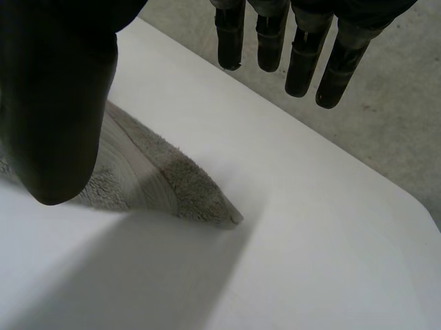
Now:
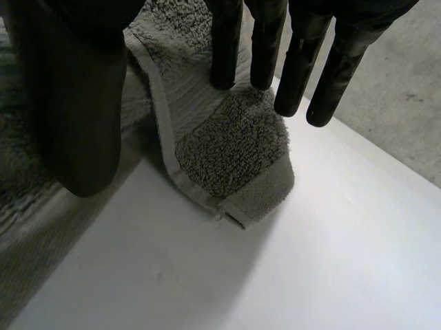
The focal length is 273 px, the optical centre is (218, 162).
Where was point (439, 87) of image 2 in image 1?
[387, 100]
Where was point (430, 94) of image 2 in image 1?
[381, 105]
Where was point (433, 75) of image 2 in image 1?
[382, 90]
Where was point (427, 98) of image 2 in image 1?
[379, 109]
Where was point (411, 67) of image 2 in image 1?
[365, 83]
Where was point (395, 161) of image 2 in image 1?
[356, 161]
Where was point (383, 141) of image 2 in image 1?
[346, 144]
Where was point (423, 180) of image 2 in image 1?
[378, 176]
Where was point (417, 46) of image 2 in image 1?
[369, 66]
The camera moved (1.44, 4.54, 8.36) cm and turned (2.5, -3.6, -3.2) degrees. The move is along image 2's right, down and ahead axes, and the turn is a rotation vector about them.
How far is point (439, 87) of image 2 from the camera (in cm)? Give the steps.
In image 1: (387, 100)
Lens distortion: small
Corrected for the turn = (387, 100) rotated by (-2.5, 3.6, 3.2) degrees = (413, 120)
Disparity in y = 120 - 87 = 33 px
Pixels from centre = 120 - 162 = -42 px
Depth = (focal length * move down - pixels from centre * move ahead) / disparity = (273 * 4.54 - (-42) * 8.36) / 33 = (1239.42 - (-351.12)) / 33 = 1590.54 / 33 = 48.2 cm
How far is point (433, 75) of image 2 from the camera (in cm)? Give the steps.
In image 1: (382, 90)
Lens distortion: small
Corrected for the turn = (382, 90) rotated by (-2.5, 3.6, 3.2) degrees = (408, 110)
Disparity in y = 110 - 75 = 35 px
Pixels from centre = 110 - 162 = -52 px
Depth = (focal length * move down - pixels from centre * move ahead) / disparity = (273 * 4.54 - (-52) * 8.36) / 35 = (1239.42 - (-434.72)) / 35 = 1674.14 / 35 = 47.8 cm
